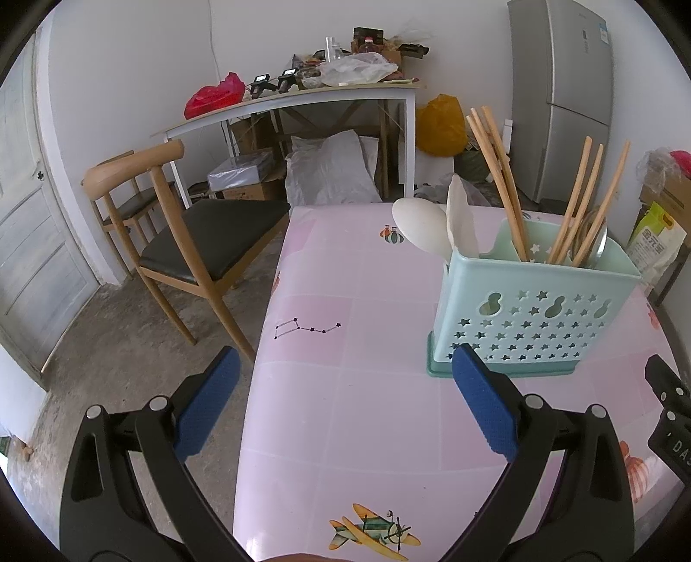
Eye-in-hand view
what depth is pixel column 410, row 375 at
[inches] Just the number.
=> 9.6
what is distance of pixel column 424, row 197 to the camera
[inches] Just the number.
=> 50.2
Determine the distance from pixel column 410, row 375 to pixel column 424, row 197. [inches] Just the number.
=> 46.9
Tell me the distance between the camera and pixel column 327, row 124. [inches] Just the number.
=> 66.9
Give me the depth of pixel column 548, row 271. [inches] Just the number.
=> 5.8
